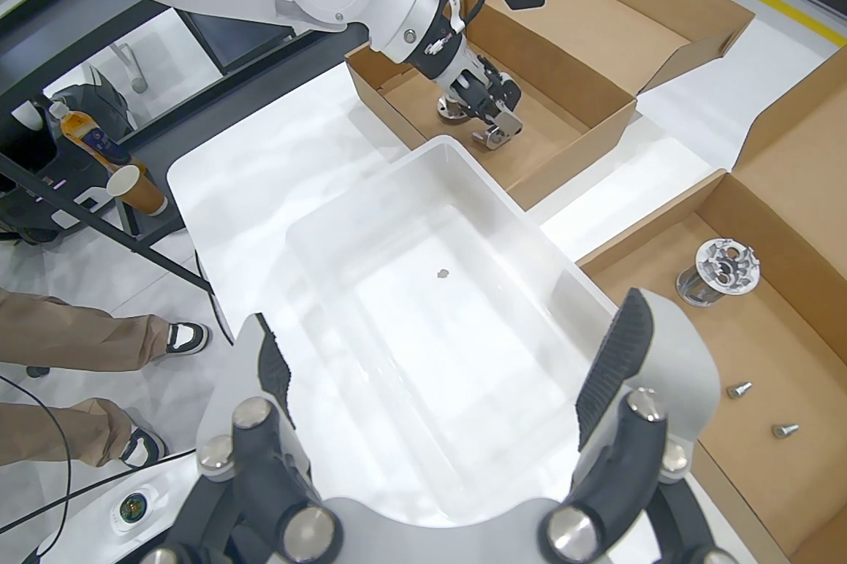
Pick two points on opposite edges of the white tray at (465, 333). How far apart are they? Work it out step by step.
Physical size ~ 25.6 cm
Edges: (356, 422), (549, 239)
Apparent size = sqrt((549 - 356)**2 + (422 - 239)**2) = 266 px
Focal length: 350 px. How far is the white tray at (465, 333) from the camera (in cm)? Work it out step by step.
Depth = focal length * physical size / apparent size = 350 * 25.6 / 266 = 33.7 cm
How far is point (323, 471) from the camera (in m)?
0.33
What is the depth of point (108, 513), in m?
0.56
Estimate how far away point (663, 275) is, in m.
0.37
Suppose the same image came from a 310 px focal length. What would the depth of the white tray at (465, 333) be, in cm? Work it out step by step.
Depth = focal length * physical size / apparent size = 310 * 25.6 / 266 = 29.8 cm
